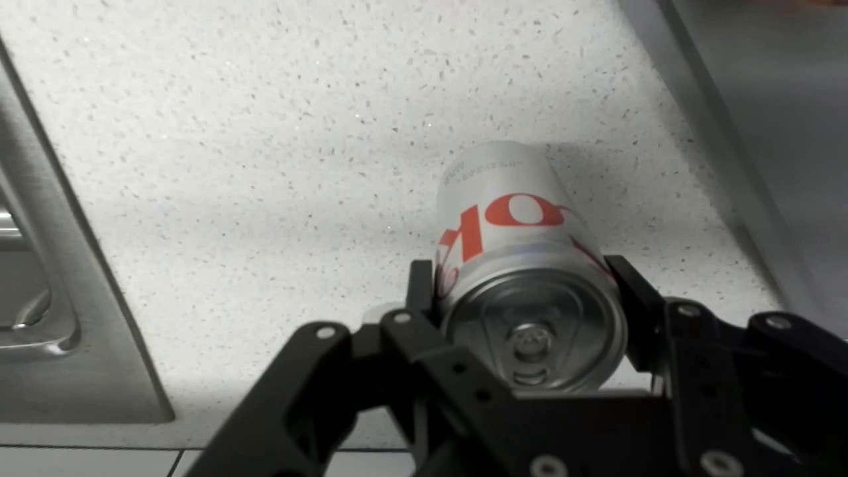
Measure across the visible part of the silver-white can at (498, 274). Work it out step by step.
Real span: about 5.2 cm
Edge pixels: (435, 289), (600, 252)
Apparent span = sqrt((600 - 435)^2 + (289 - 252)^2) = 169 px
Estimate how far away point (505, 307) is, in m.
0.138
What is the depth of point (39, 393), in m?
0.384
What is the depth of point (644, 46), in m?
0.216
